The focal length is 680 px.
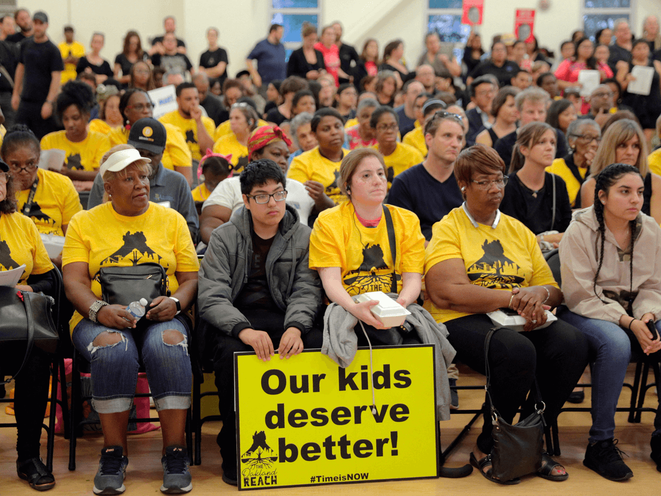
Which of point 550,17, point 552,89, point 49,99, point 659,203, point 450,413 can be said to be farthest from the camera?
point 550,17

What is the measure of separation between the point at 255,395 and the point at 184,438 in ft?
1.24

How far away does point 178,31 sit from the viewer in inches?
464

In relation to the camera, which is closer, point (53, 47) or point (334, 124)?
point (334, 124)

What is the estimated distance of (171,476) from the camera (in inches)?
106

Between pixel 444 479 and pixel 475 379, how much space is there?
49.4 inches

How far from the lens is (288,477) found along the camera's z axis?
2.75 meters

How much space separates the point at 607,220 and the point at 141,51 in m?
8.34

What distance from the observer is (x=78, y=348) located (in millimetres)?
2876

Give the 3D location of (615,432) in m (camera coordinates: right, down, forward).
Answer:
(1.41, 0.92, 3.40)

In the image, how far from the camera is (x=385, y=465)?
9.17 ft

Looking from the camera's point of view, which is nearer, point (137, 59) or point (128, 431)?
point (128, 431)

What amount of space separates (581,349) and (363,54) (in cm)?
836

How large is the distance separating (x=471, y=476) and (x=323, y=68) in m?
7.46

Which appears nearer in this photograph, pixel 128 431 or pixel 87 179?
pixel 128 431

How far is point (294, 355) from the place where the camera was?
9.09 ft

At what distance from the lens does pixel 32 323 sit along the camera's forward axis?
269cm

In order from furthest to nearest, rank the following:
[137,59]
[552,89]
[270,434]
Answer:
[137,59], [552,89], [270,434]

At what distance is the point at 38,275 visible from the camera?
3.06 meters

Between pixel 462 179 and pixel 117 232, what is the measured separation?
5.23 feet

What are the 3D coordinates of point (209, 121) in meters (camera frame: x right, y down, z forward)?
(-1.15, -1.20, 6.49)

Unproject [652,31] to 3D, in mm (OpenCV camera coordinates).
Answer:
(4799, -3231, 10219)

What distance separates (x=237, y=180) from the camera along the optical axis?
3.97 meters
